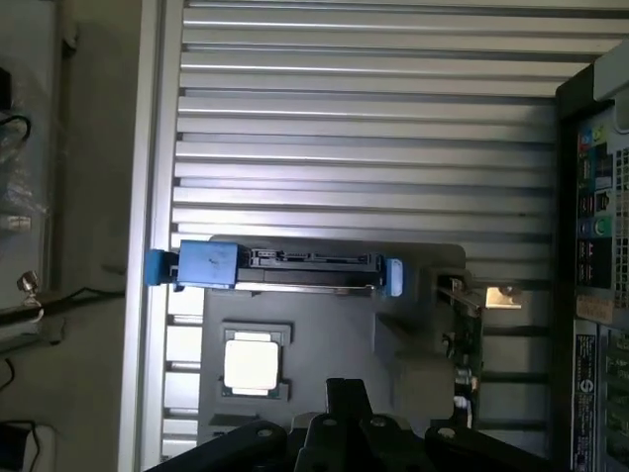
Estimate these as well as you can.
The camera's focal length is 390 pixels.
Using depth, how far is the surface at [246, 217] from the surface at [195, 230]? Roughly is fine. approx. 0.05 m
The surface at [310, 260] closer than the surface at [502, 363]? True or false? true
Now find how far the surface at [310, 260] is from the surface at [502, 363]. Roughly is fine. approx. 0.24 m
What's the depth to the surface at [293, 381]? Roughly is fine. approx. 0.32 m
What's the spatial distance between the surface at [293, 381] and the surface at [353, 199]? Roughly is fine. approx. 0.16 m
